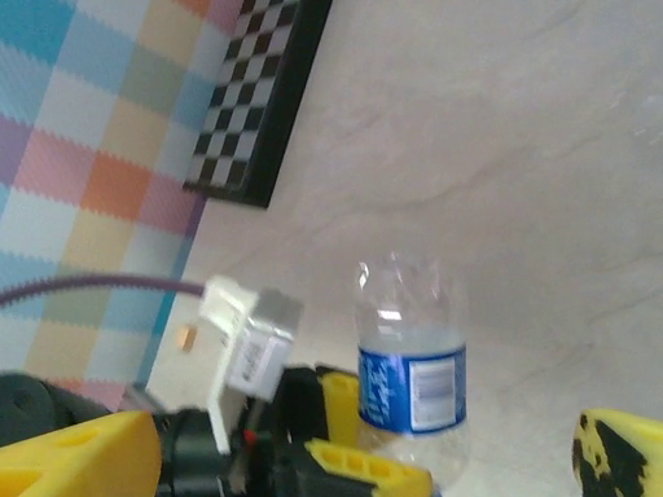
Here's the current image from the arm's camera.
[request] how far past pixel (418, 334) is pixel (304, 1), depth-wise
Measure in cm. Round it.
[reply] 46 centimetres.
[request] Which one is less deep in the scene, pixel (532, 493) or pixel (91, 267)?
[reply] pixel (532, 493)
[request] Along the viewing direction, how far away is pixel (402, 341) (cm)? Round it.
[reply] The camera is 25 centimetres from pixel (402, 341).
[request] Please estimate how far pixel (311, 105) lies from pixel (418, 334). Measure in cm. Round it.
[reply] Around 52 centimetres.
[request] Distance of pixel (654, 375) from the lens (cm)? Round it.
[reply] I'd estimate 35 centimetres.
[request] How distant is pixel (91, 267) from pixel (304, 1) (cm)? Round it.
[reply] 50 centimetres
